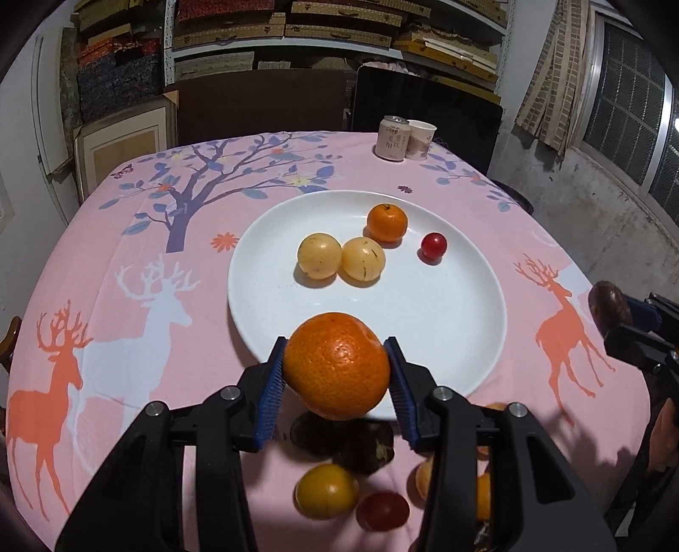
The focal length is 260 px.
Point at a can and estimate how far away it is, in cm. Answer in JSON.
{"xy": [393, 138], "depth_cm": 46.1}
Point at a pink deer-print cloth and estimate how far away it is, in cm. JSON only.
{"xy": [127, 297], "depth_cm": 20.1}
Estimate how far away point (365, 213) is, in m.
0.311
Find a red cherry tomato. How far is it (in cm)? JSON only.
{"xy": [434, 245], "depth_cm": 26.6}
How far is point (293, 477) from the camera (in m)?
0.134
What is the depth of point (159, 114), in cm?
82.1
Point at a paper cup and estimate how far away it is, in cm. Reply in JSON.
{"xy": [420, 139], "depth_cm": 48.2}
